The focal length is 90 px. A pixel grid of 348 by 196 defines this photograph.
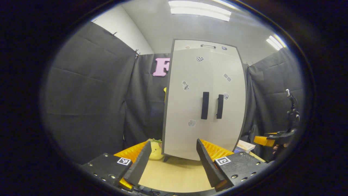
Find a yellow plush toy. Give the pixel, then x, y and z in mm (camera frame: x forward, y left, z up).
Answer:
(155, 149), at (643, 171, -524)

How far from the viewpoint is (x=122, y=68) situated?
1.011 meters

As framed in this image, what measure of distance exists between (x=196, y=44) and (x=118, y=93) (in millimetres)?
1109

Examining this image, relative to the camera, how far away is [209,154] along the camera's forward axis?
0.293 feet

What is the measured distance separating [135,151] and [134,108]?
1158 mm

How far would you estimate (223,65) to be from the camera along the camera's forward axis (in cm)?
48.7

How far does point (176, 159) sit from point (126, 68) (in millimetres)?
1439

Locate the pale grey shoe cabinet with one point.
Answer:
(203, 95)

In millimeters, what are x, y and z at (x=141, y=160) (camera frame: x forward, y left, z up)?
(82, 44, -95)

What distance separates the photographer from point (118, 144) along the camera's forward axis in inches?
35.03

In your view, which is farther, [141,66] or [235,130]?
[141,66]

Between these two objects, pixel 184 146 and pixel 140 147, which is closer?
pixel 140 147

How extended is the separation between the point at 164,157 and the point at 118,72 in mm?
1256

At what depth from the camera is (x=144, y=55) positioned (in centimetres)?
123.2

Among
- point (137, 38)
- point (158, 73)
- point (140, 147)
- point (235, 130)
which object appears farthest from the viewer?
point (137, 38)

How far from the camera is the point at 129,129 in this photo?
1.092 m

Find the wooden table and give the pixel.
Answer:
(174,174)

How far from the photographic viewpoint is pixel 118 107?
1010 mm

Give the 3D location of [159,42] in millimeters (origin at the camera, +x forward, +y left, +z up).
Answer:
(2325, 482, 2126)

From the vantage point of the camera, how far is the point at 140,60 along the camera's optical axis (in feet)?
4.004
